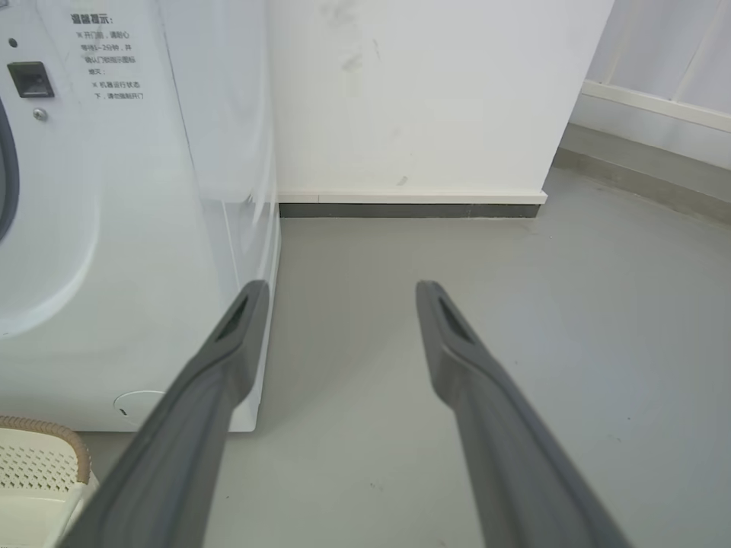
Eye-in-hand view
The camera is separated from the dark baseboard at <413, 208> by 0.984m.
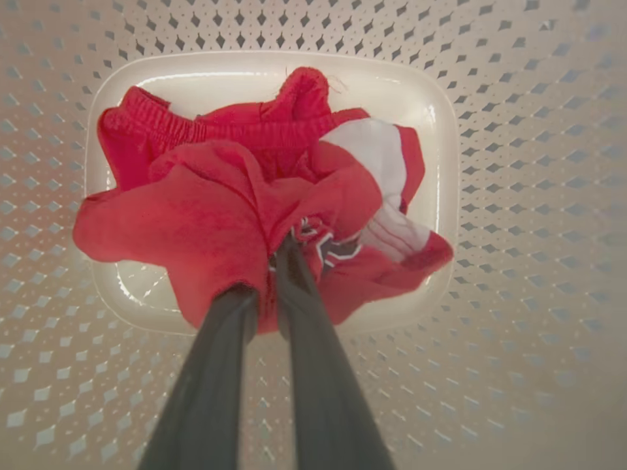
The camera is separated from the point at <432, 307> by 0.246m.
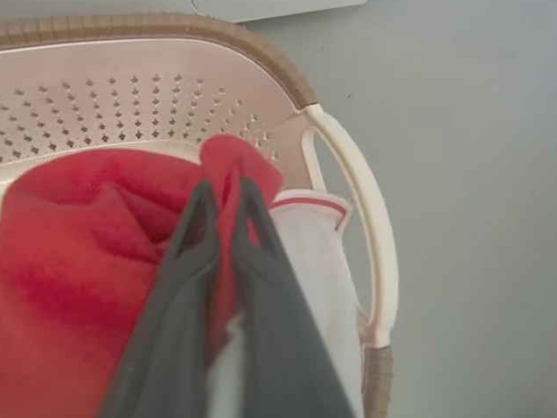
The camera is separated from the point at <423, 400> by 0.392m.
